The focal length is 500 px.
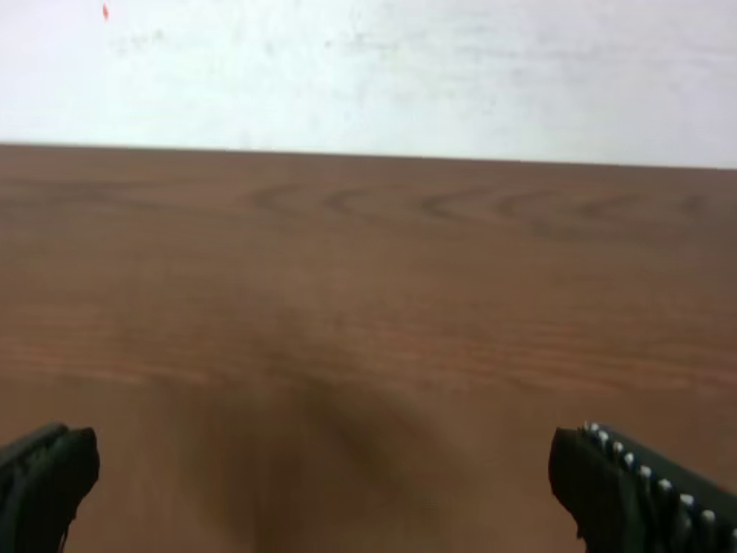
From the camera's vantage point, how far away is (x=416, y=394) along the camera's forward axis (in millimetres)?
424

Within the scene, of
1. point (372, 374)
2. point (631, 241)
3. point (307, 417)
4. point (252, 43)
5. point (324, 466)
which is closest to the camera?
point (324, 466)

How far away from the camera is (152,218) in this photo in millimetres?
538

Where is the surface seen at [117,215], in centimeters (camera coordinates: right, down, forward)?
(-28.1, -6.8, 53.6)

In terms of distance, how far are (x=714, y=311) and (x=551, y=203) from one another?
20.3 centimetres

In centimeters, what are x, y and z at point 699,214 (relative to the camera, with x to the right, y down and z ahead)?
(40.4, -7.6, 64.3)

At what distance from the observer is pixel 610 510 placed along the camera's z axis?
0.286ft

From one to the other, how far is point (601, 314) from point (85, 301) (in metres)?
0.500

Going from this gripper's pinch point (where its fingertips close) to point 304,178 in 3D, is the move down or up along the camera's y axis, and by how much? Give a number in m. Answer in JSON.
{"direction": "up", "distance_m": 0.154}

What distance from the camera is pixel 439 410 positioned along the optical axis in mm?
415

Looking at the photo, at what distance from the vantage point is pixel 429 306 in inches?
19.40

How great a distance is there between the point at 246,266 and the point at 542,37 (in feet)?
1.363

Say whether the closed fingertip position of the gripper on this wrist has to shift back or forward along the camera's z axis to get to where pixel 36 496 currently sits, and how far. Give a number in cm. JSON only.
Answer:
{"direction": "back", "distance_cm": 1.7}

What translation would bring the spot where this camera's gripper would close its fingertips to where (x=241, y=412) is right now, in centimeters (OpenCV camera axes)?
(-9.3, 7.5, 29.8)

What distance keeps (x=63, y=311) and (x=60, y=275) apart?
0.049 meters

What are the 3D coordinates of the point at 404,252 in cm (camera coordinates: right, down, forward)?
(3.7, -2.5, 54.1)

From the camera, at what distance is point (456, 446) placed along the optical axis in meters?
0.395

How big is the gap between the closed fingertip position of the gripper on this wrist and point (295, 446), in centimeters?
30.4

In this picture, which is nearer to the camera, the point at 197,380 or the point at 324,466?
the point at 324,466

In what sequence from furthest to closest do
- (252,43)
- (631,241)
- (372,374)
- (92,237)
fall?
1. (631,241)
2. (252,43)
3. (92,237)
4. (372,374)

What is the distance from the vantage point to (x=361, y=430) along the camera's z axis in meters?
0.395

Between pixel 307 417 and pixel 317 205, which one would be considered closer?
pixel 307 417

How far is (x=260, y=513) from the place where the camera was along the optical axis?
34.2 cm

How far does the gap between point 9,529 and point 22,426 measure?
367mm

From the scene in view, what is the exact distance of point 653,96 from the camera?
2.075 ft

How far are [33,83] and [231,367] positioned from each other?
1.440ft

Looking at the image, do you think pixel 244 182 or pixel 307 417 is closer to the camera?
pixel 307 417
